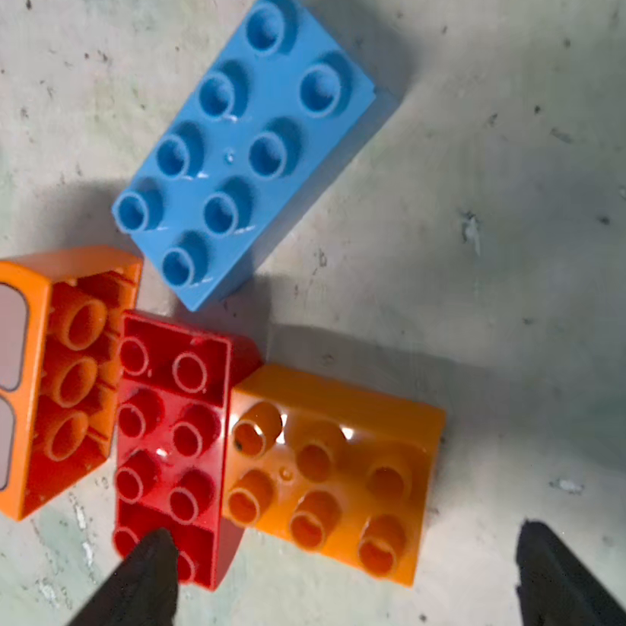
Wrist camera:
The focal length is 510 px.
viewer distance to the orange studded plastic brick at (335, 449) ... 0.113 metres.
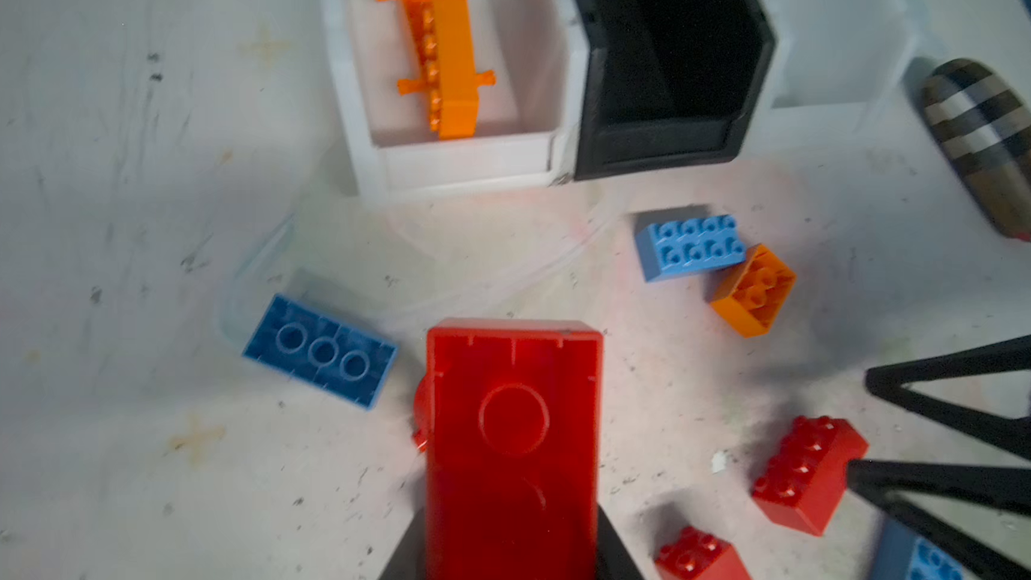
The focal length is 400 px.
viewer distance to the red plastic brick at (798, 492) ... 0.224 metres.
